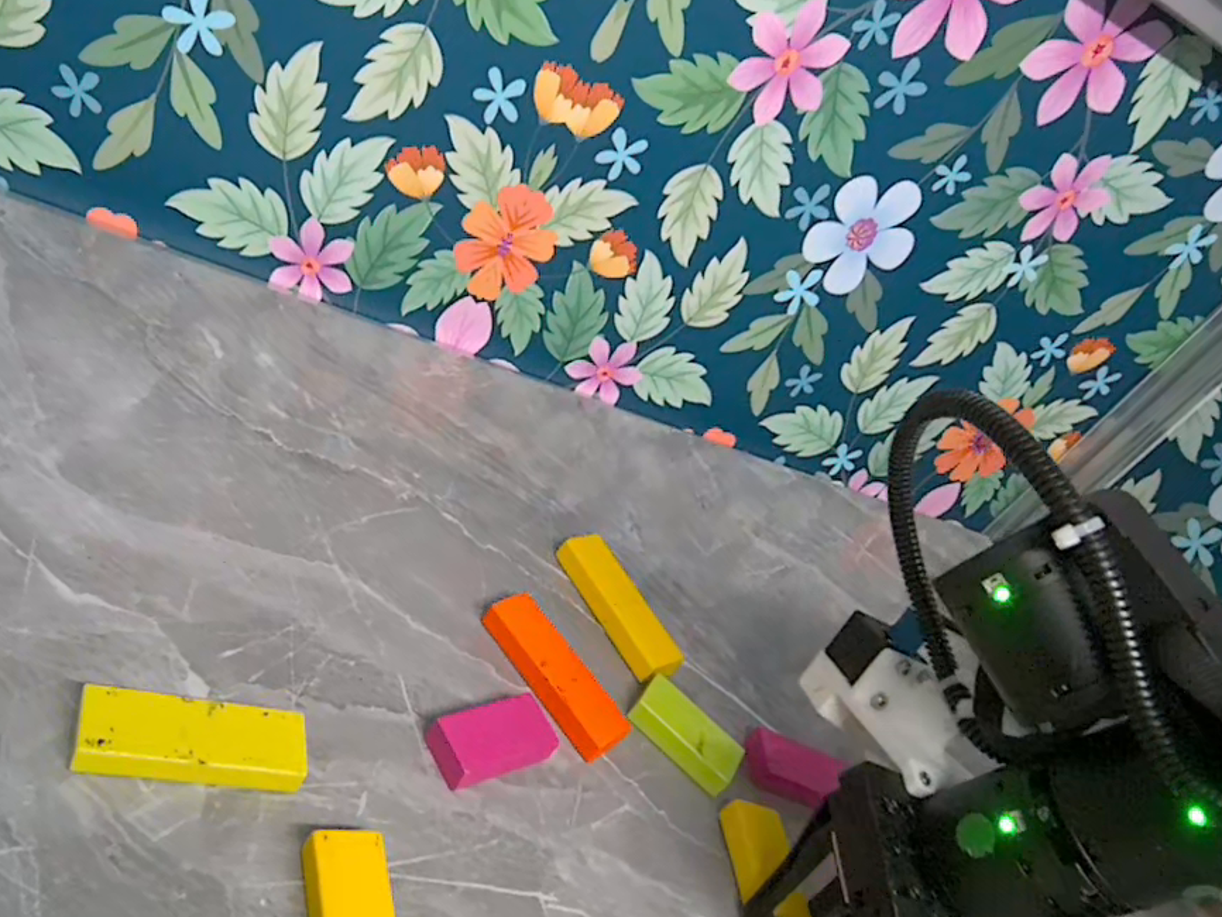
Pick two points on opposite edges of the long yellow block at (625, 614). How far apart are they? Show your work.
Real size ≈ 9.0 cm
Edge pixels: (574, 539), (665, 674)
Size in pixels = √((665 - 574)² + (674 - 539)²) = 163 px
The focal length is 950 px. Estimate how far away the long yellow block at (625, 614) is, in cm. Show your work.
Distance = focal length · real size / size in pixels = 950 · 9.0 / 163 = 52.5 cm
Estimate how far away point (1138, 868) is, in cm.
31.4
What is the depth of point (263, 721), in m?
0.386
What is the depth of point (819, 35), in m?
0.597
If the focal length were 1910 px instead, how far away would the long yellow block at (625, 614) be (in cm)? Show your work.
Distance = focal length · real size / size in pixels = 1910 · 9.0 / 163 = 105.5 cm
